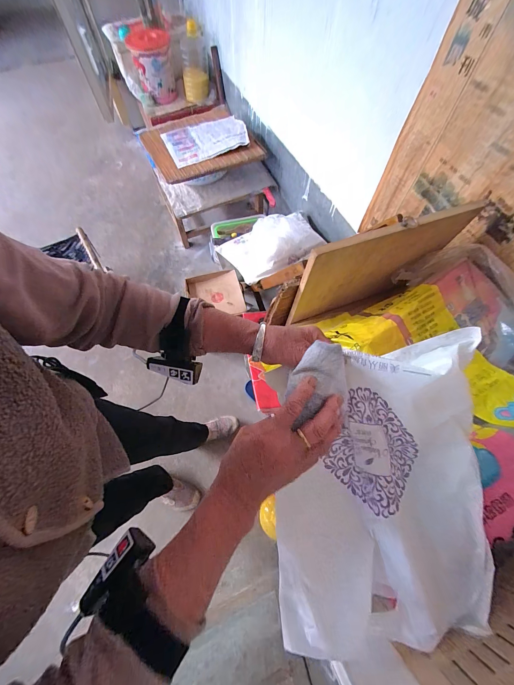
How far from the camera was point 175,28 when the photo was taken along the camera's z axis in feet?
4.436

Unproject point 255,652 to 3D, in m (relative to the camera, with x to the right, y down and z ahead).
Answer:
(-0.005, 0.725, 0.629)

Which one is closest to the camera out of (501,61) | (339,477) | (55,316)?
(55,316)

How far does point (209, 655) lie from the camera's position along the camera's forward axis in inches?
28.01

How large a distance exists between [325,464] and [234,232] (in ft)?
3.769

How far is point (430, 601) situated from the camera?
1.048 ft

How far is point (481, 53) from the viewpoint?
1.540 ft

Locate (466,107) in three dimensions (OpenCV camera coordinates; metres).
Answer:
(0.402, -0.452, 0.516)

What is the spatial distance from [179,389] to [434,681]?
1034 millimetres

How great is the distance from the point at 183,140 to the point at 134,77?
61.9cm

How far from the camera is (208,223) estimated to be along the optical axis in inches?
58.90

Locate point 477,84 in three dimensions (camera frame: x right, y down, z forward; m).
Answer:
(0.406, -0.475, 0.495)

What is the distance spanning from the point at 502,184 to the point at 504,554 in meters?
0.630

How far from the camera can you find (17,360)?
0.620 feet

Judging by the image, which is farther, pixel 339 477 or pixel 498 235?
pixel 498 235

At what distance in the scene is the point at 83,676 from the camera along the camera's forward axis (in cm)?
19.0

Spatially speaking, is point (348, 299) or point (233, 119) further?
point (233, 119)

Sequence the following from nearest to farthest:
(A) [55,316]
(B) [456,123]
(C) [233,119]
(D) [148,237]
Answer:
(A) [55,316], (B) [456,123], (C) [233,119], (D) [148,237]

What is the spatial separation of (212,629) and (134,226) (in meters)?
1.913

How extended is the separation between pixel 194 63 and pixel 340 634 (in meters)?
2.063

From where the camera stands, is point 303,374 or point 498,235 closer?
point 303,374

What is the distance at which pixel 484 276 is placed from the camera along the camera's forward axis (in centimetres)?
57.0

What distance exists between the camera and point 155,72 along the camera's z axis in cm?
135.3
